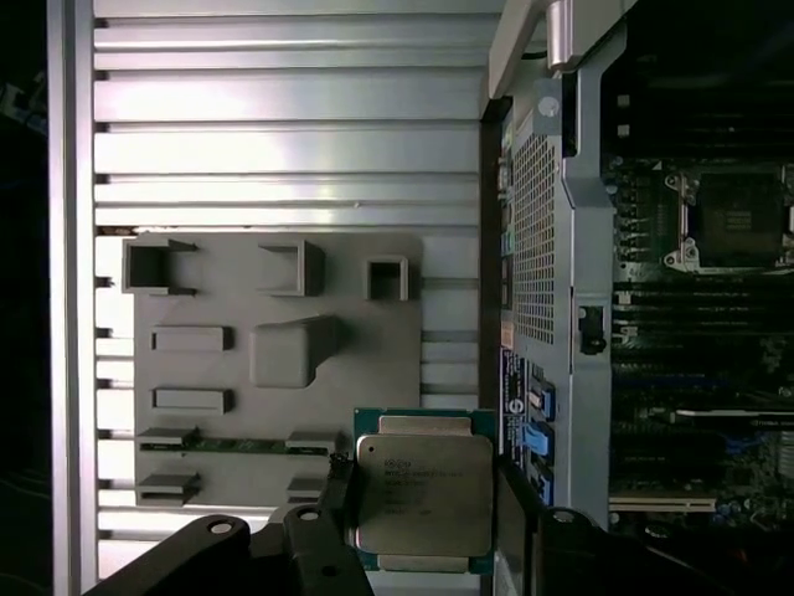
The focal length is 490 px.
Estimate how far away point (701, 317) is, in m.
0.344
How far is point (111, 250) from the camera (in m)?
0.379
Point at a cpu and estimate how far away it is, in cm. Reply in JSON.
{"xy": [422, 497], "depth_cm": 15.1}
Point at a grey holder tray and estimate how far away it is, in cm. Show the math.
Location: (223, 410)
Opposite edges: (135, 369), (419, 369)
Span in pixels = 419 - 135 = 284 px
Physical span ~ 21.7 cm
Distance from the camera = focal length * physical span / span in pixels = 490 * 21.7 / 284 = 37.4 cm
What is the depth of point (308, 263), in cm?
33.7
